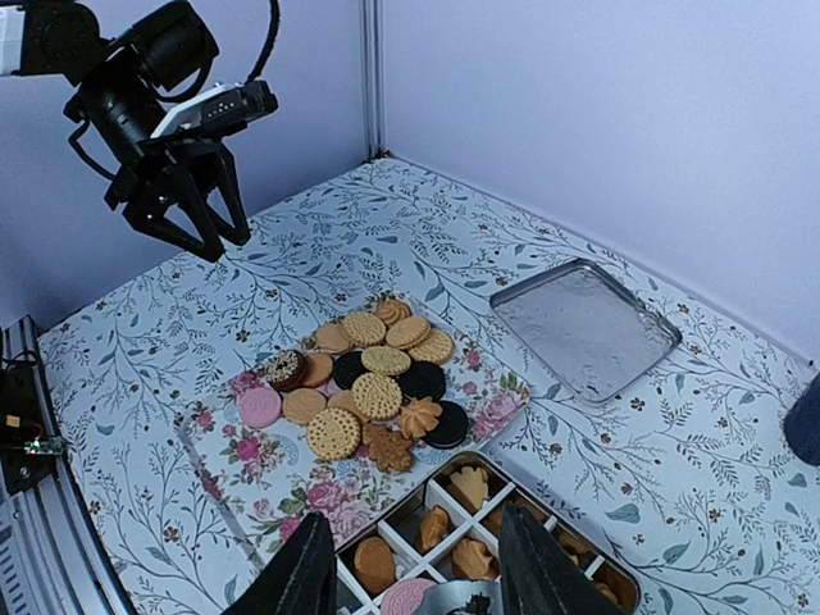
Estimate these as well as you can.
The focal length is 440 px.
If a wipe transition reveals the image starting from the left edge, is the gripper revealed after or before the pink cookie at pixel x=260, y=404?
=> after
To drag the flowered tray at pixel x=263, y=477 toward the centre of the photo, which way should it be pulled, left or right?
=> right
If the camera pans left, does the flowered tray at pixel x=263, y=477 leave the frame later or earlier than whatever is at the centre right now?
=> later
